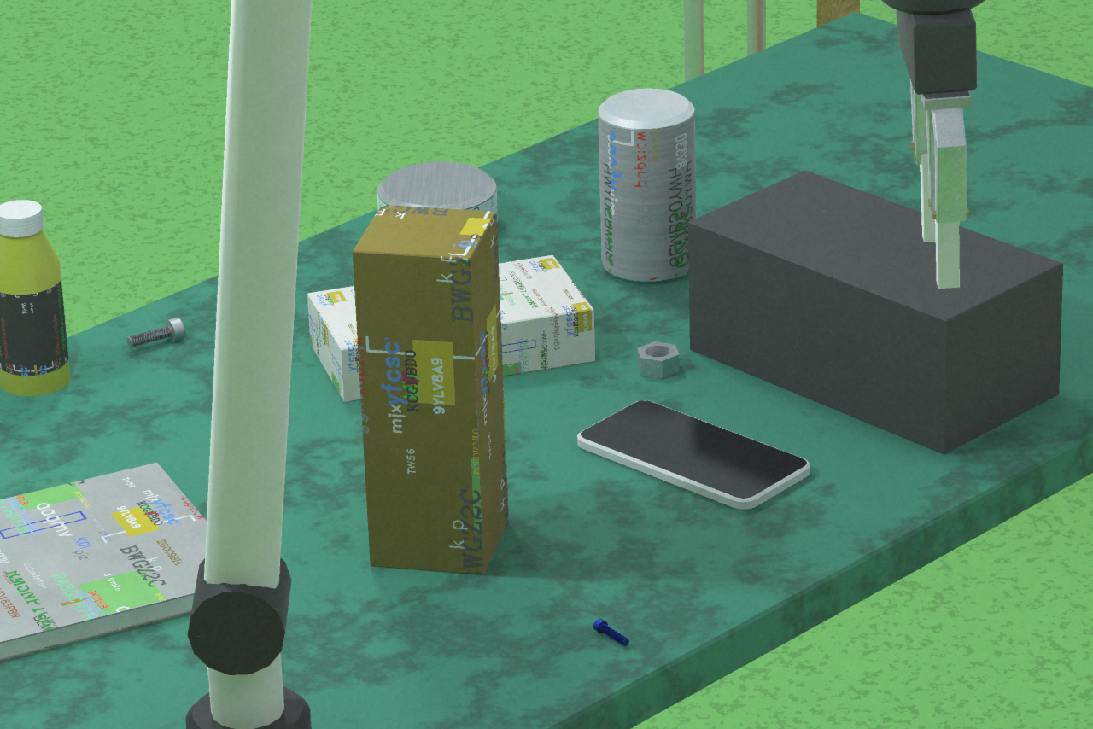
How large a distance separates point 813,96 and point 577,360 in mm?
486

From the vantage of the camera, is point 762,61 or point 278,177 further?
point 762,61

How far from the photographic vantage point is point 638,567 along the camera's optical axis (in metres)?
2.36

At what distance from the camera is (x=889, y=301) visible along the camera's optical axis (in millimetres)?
2464

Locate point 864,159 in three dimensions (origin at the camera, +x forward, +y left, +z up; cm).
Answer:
(289.6, -23.4, 15.1)

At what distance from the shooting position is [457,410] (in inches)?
90.84

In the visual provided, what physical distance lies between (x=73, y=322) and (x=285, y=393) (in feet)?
8.12

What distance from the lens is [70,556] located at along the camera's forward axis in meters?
2.37

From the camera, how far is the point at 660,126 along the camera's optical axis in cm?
265.9

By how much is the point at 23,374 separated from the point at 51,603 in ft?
1.00

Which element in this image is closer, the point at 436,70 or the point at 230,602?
the point at 230,602

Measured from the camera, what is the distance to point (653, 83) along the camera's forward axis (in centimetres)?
509.5

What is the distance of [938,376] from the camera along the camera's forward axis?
245.5 centimetres

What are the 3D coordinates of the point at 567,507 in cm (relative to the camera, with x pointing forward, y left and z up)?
(242.8, -1.3, -8.8)

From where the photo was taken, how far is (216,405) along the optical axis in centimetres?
206.2

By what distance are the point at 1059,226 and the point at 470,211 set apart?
61.3cm

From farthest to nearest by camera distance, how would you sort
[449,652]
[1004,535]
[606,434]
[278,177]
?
[1004,535], [606,434], [449,652], [278,177]
